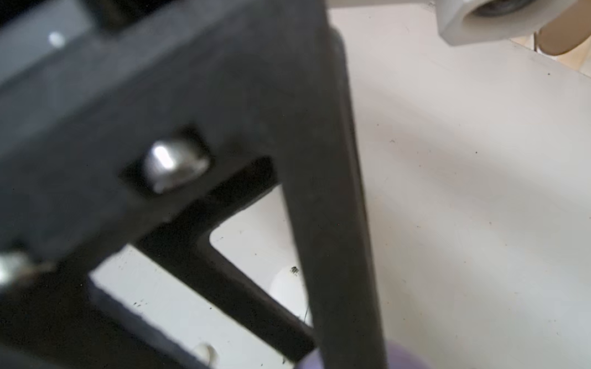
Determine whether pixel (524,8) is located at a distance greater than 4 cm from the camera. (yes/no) yes
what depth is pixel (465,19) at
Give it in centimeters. approximately 8.9 cm
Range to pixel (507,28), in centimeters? approximately 9.7 cm
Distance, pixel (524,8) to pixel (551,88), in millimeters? approximately 471 mm
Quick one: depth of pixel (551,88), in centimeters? approximately 45.4 cm
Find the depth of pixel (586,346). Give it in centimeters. approximately 24.3 cm
